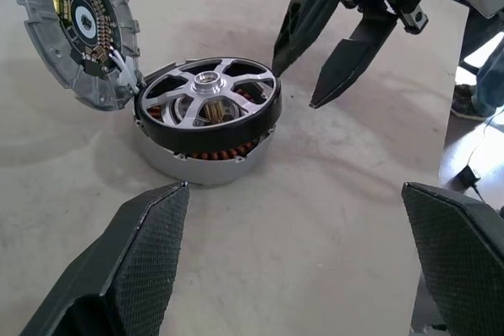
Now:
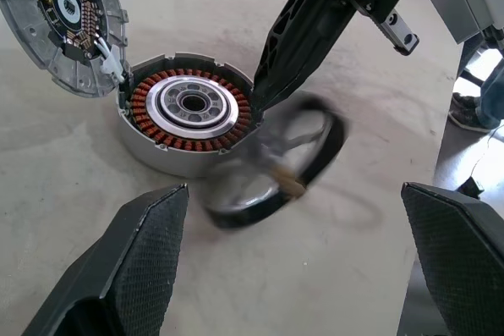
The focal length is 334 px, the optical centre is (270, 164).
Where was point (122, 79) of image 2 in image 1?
[136, 90]
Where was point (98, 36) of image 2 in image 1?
[113, 49]
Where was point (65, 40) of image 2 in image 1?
[84, 56]
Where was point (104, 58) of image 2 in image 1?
[120, 71]
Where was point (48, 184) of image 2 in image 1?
[70, 196]
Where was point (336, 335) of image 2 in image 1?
[353, 332]
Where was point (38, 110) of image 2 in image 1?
[54, 122]
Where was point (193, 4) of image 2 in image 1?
[196, 6]
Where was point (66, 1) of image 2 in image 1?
[83, 17]
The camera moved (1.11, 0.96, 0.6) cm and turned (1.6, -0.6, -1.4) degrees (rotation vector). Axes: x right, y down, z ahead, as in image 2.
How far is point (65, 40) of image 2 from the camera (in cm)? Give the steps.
Same point in image 1: (84, 56)
Lens distortion: small
Corrected for the turn = (84, 56) rotated by (-1.6, 0.6, 1.4) degrees = (93, 62)
Parallax in x = 93 − 65 = 28 px
Pixels from centre = 93 − 270 = -177 px
Depth = (focal length × move right − pixels from centre × move ahead) / parallax = (334 × 1.11 − (-177) × 0.6) / 28 = (370.74 − (-106.2)) / 28 = 476.94 / 28 = 17.0 cm
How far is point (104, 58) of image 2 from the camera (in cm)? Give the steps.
Same point in image 1: (120, 71)
Lens distortion: small
Corrected for the turn = (120, 71) rotated by (-1.6, 0.6, 1.4) degrees = (127, 78)
Parallax in x = 127 − 104 = 23 px
Pixels from centre = 127 − 270 = -143 px
Depth = (focal length × move right − pixels from centre × move ahead) / parallax = (334 × 1.11 − (-143) × 0.6) / 23 = (370.74 − (-85.8)) / 23 = 456.54 / 23 = 19.8 cm
